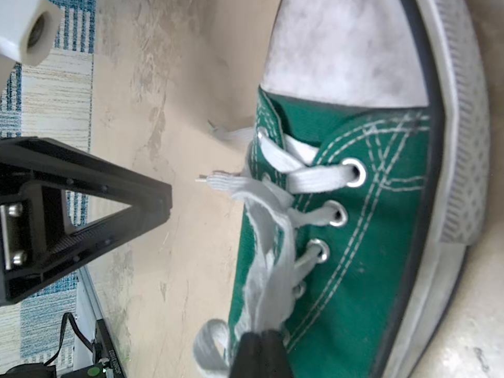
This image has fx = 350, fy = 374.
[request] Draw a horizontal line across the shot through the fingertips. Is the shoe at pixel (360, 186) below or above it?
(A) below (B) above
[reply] (B)
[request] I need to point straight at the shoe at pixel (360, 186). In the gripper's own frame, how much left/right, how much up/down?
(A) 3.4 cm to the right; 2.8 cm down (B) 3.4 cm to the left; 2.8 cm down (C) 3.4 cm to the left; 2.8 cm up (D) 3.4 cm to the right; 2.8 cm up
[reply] (D)
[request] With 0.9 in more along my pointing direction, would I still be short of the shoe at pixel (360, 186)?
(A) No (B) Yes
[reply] (B)
